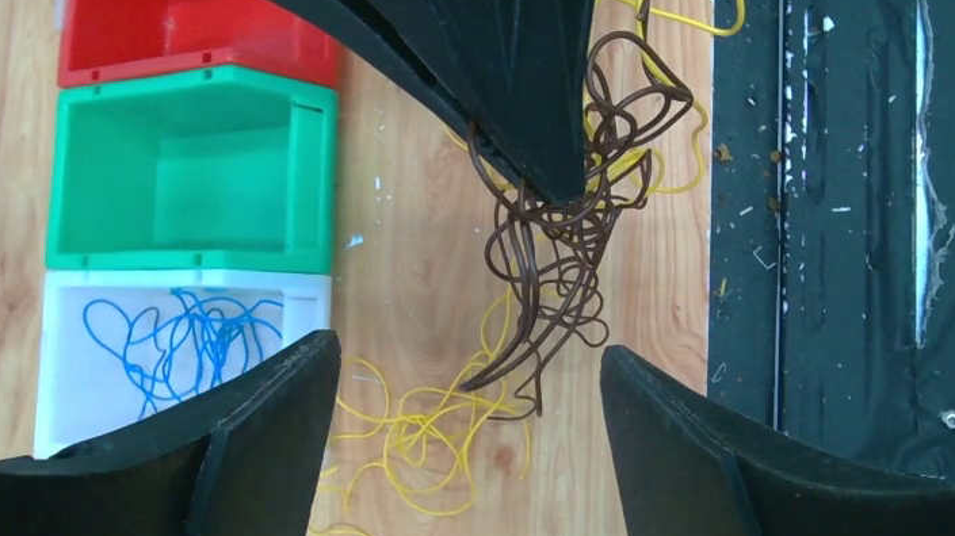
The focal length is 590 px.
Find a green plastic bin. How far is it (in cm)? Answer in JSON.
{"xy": [103, 179], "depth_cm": 40.6}
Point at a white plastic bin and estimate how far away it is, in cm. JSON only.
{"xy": [184, 282], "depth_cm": 34.2}
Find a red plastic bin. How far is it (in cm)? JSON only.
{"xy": [157, 16], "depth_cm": 45.0}
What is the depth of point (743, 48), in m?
0.338
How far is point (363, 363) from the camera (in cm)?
39.0
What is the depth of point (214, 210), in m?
0.434
